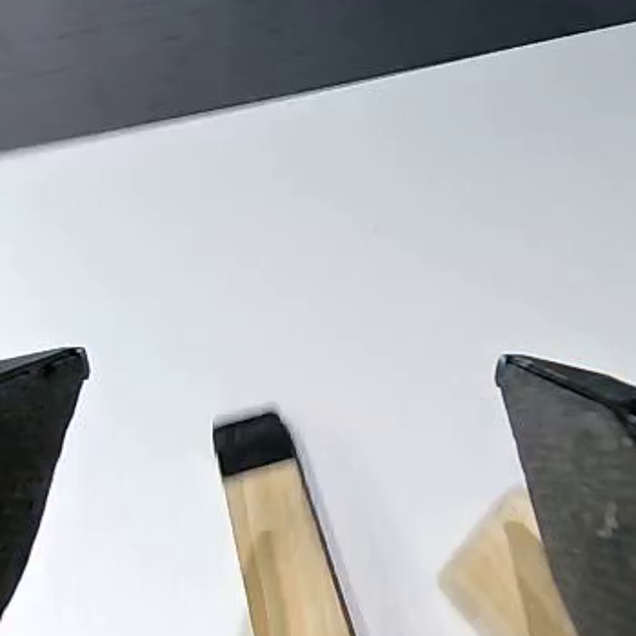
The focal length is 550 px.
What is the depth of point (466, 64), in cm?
38.0
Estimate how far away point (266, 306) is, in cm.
24.1
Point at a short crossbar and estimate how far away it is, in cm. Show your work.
Position in the image: (289, 587)
Edge pixels: (248, 601), (337, 576)
Apparent span = sqrt((337 - 248)**2 + (601 - 576)**2) = 92 px
Physical span ~ 2.5 cm
Depth = focal length * physical span / apparent span = 550 * 2.5 / 92 = 14.9 cm
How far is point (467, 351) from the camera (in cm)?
22.3
